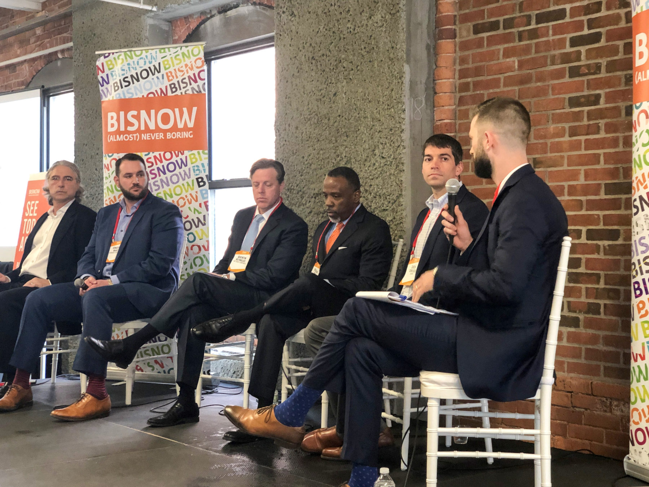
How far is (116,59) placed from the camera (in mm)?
4664

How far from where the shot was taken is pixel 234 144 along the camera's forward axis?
5082 millimetres

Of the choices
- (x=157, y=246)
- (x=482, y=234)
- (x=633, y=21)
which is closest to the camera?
(x=482, y=234)

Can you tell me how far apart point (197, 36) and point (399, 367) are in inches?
150

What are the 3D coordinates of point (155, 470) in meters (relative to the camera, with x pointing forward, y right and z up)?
(2.64, -0.66, -0.88)

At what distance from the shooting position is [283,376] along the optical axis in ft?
11.5

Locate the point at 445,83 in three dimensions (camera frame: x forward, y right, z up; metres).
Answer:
(3.42, 0.61, 0.80)

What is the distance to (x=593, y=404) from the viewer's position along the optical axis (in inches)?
115

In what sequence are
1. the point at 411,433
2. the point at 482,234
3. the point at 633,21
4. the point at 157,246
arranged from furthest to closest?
the point at 157,246, the point at 411,433, the point at 633,21, the point at 482,234

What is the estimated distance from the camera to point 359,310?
86.6 inches

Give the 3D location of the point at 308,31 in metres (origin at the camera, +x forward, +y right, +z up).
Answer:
(3.95, -0.09, 1.23)

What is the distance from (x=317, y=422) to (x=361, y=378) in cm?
138

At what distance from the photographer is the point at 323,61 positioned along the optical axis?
3.88 m

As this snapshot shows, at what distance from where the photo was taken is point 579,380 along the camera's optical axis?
9.71 ft

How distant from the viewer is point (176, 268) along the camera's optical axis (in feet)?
13.5

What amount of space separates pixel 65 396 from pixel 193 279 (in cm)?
148

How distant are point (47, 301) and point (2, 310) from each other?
425mm

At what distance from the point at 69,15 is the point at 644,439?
6.12 m

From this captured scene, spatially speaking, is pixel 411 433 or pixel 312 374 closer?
pixel 312 374

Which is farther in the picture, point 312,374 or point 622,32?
point 622,32

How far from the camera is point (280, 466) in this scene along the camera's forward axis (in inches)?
106

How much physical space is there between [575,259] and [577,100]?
0.69 metres

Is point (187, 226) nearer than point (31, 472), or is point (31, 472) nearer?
point (31, 472)
